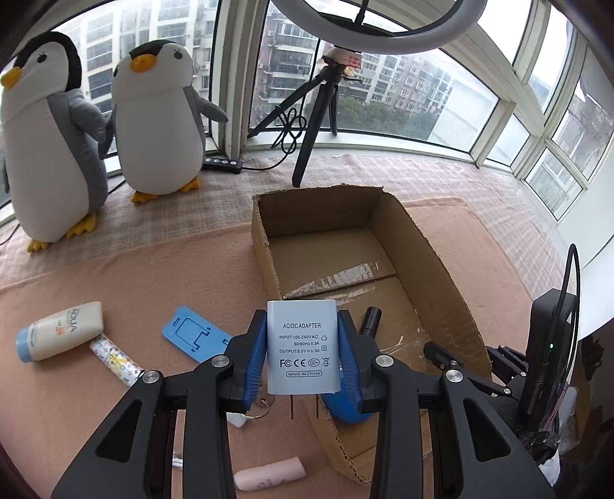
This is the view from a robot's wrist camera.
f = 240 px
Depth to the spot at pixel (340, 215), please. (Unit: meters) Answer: The depth is 0.274 meters.
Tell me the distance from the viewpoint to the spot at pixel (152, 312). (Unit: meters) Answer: About 0.187 meters from the camera.
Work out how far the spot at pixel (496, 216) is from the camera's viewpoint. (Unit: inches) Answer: Roughly 18.3 inches.
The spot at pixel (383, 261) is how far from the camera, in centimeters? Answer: The spot at pixel (383, 261) sits about 27.4 centimeters away.
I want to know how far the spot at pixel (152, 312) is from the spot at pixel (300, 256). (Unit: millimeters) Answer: The distance is about 163 millimeters.
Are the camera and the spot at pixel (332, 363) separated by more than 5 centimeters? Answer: yes
